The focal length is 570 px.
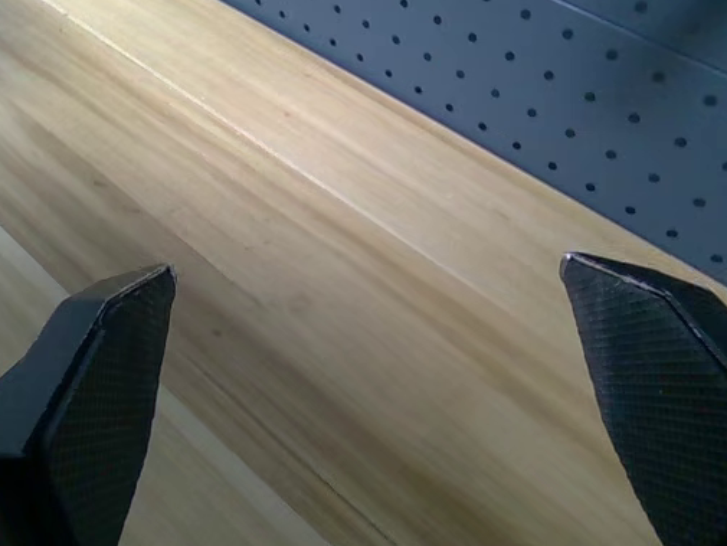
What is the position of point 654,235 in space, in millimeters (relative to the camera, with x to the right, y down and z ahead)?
(167, -22, 340)

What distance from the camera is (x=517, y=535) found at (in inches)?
8.56

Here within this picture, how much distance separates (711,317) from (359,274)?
0.696 ft

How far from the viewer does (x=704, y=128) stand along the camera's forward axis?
0.288 m

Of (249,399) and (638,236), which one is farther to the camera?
(638,236)

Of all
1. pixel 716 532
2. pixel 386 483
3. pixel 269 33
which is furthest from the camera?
pixel 269 33

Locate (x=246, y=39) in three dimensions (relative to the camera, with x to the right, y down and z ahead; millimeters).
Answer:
(-82, -165, 387)

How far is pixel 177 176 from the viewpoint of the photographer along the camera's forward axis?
12.02 inches

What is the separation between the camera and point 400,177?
328mm

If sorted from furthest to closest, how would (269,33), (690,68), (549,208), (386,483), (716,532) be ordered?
(269,33), (549,208), (690,68), (386,483), (716,532)

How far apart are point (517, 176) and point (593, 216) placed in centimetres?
4.7

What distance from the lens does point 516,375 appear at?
26.0 centimetres

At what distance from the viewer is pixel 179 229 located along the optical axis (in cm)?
28.2

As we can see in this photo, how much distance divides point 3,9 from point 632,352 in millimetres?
469

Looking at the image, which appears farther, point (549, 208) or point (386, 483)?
point (549, 208)

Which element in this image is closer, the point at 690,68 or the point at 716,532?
the point at 716,532

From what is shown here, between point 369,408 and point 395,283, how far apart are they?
68 millimetres

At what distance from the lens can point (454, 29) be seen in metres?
0.334

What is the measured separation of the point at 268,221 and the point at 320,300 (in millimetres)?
56

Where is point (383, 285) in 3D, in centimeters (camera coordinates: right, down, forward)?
(0.9, 0.6, 28.0)

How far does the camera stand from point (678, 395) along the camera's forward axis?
76 millimetres

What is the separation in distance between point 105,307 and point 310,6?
1.203 feet

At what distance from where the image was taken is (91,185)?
29.3 centimetres
